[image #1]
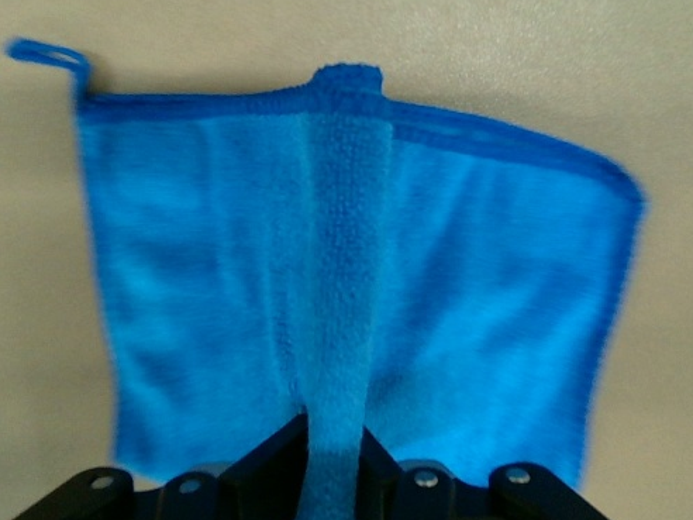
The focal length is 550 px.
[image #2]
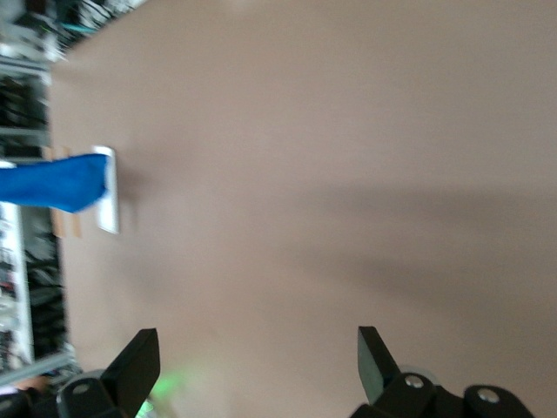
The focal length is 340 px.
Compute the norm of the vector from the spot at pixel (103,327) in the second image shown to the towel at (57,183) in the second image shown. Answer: Around 56.3 cm.
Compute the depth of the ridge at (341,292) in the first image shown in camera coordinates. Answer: Around 13.8 cm.
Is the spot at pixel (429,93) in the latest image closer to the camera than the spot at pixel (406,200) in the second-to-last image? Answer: No.
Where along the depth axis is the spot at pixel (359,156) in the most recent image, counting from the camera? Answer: Around 41.5 cm.
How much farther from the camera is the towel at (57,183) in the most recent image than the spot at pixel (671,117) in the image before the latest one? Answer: 61.8 cm.
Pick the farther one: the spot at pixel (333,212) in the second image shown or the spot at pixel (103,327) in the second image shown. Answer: The spot at pixel (103,327) in the second image shown.
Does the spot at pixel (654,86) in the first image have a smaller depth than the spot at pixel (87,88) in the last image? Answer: Yes.
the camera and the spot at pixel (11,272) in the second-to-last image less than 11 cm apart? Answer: No.
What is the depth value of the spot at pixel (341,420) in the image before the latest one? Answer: Around 13.4 cm.
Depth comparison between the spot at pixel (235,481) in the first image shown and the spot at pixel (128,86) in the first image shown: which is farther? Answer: The spot at pixel (128,86) in the first image shown.
